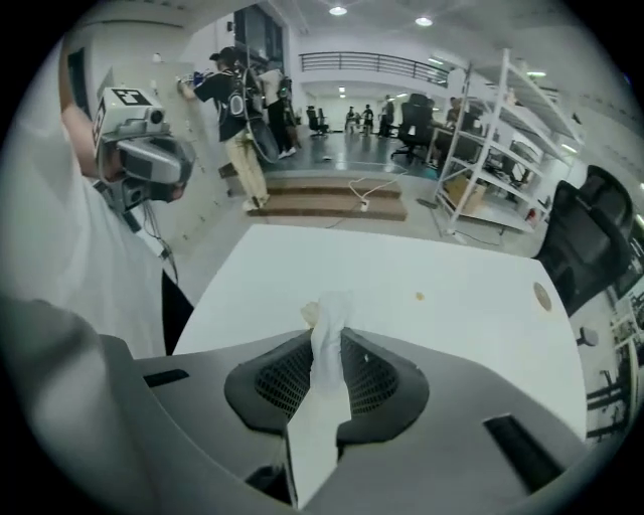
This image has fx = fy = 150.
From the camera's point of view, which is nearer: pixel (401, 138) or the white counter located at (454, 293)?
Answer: the white counter located at (454, 293)
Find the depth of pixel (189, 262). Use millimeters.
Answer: about 1235mm
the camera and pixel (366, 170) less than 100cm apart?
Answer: no
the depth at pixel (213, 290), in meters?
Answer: about 0.150m
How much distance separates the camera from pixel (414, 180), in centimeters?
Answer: about 178.8cm
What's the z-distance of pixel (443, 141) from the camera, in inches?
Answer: about 72.5in
